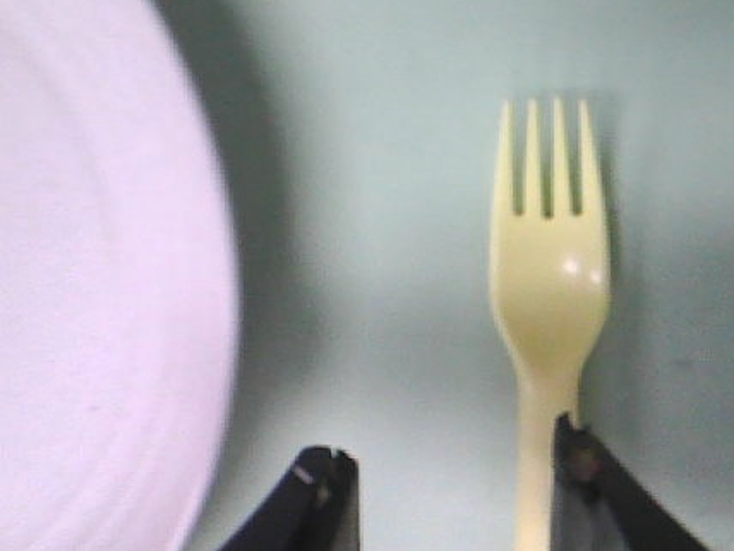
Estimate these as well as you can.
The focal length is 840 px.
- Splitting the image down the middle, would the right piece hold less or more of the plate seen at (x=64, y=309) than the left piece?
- less
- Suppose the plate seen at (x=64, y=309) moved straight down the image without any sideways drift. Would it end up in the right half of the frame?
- no
